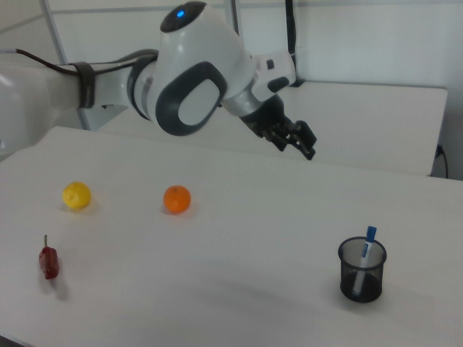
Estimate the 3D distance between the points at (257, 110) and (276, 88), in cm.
5.2
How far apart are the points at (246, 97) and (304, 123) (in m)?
0.118
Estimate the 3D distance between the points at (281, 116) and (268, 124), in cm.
2.7
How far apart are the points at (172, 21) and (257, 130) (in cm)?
23.1
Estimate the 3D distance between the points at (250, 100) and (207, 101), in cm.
8.7
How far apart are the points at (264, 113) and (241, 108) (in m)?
0.045
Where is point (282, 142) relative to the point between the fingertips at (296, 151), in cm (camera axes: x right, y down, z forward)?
-2.6, -1.8, 1.7
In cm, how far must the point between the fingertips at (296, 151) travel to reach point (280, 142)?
3.8
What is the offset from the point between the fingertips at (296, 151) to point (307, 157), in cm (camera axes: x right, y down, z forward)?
1.4, 1.4, -3.7
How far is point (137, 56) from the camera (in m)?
0.687
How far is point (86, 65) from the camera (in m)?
0.638
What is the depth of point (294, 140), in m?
0.768
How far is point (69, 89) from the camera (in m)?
0.614
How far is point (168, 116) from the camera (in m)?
0.603
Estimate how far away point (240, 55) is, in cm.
63.1
